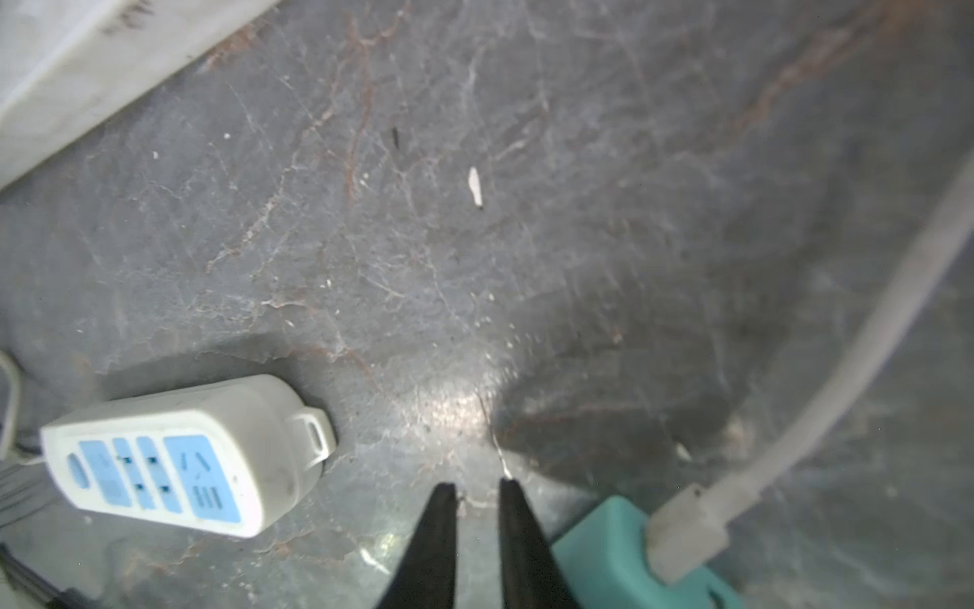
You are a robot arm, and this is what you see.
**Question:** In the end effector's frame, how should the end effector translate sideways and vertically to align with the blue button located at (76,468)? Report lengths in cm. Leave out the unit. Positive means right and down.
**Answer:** -21, 7

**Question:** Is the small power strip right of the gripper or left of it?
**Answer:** left

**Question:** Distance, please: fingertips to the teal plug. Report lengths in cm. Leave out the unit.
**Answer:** 3

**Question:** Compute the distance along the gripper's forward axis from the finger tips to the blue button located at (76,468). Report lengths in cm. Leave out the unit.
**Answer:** 7

